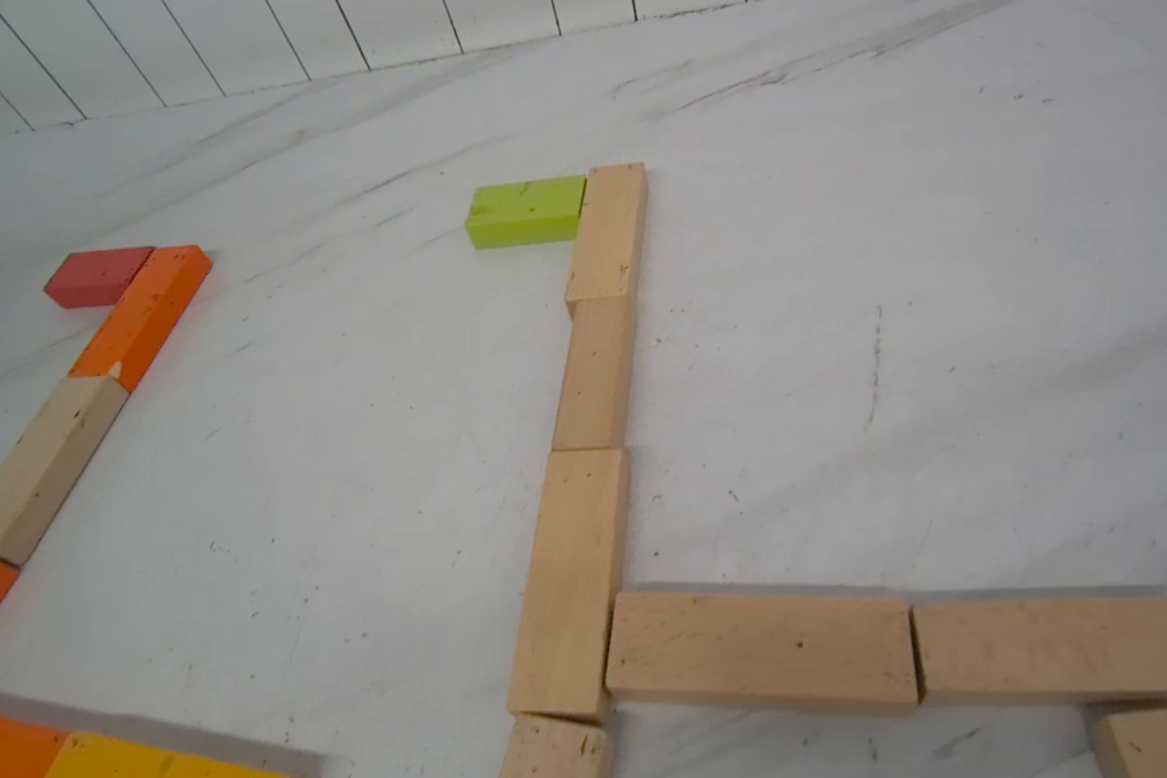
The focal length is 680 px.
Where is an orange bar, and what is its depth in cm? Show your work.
Position in the image: (132, 334)
Edges: (105, 375), (193, 247)
Span in the image = sqrt((193 - 105)**2 + (375 - 247)**2) = 155 px
Physical span ~ 8.1 cm
Distance = focal length * physical span / span in the image = 680 * 8.1 / 155 = 35.5 cm
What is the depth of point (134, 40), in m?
0.509
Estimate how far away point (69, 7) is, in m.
0.494
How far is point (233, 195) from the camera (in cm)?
43.0
